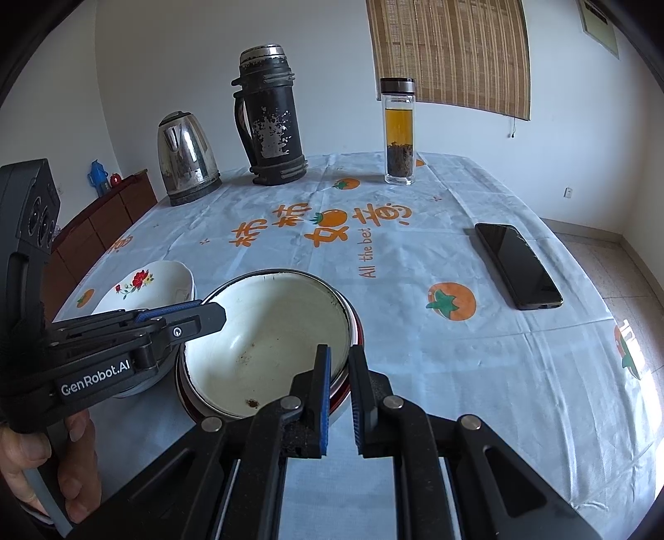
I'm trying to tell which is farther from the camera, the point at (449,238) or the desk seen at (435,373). point at (449,238)
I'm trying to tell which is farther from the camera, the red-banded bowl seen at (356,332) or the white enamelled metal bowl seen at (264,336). white enamelled metal bowl
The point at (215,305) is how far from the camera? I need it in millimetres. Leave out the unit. 145
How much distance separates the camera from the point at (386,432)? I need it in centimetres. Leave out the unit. 7
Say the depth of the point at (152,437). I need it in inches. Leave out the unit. 6
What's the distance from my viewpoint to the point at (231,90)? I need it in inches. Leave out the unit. 52
